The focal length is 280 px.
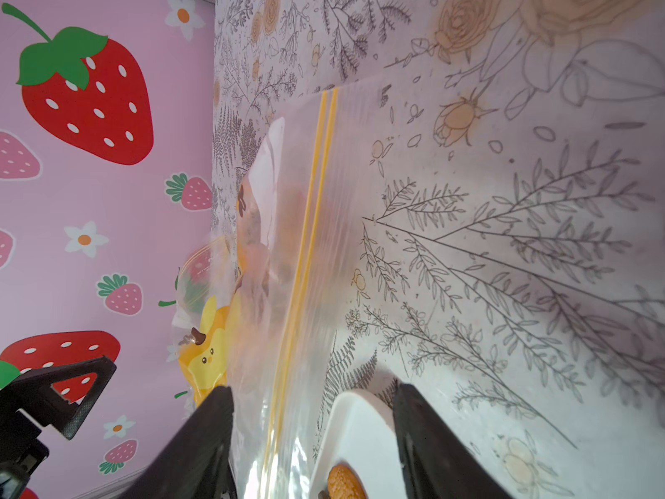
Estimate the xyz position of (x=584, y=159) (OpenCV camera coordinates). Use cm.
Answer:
(8.0, -2.7, 9.6)

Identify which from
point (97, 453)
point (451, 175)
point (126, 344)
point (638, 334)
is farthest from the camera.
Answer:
point (97, 453)

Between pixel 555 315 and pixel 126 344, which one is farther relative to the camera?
pixel 126 344

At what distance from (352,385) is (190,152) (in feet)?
1.65

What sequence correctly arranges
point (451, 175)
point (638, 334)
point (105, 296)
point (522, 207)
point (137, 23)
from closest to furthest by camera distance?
point (638, 334) → point (522, 207) → point (451, 175) → point (137, 23) → point (105, 296)

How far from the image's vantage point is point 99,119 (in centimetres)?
42.5

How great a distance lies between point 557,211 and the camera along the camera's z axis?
0.335 feet

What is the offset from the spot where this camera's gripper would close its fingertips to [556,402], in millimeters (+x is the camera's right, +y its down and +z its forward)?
(85, 1, 10)

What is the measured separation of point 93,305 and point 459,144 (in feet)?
2.16

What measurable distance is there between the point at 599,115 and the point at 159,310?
696 millimetres

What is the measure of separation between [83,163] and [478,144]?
1.887 feet

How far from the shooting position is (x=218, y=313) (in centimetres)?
36.1

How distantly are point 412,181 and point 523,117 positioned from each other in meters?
0.05

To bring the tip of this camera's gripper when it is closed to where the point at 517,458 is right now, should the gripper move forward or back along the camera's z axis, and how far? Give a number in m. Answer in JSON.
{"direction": "forward", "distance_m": 0.021}

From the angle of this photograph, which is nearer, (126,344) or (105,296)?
(105,296)

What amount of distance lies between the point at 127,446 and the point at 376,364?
80.4cm

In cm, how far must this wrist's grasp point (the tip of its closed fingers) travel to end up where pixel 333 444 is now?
14.5

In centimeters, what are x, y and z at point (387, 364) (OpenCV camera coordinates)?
(3.2, 6.4, 17.0)

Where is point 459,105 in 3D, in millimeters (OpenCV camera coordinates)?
(55, -59, 126)

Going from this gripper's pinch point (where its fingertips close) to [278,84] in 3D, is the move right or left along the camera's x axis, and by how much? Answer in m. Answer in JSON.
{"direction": "left", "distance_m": 0.046}

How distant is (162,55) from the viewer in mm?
445

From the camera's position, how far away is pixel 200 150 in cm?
52.6

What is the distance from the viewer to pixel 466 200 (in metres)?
0.13

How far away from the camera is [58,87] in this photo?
1.265 ft

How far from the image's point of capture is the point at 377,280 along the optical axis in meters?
0.17

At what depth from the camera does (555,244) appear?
0.10 meters

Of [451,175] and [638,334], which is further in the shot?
[451,175]
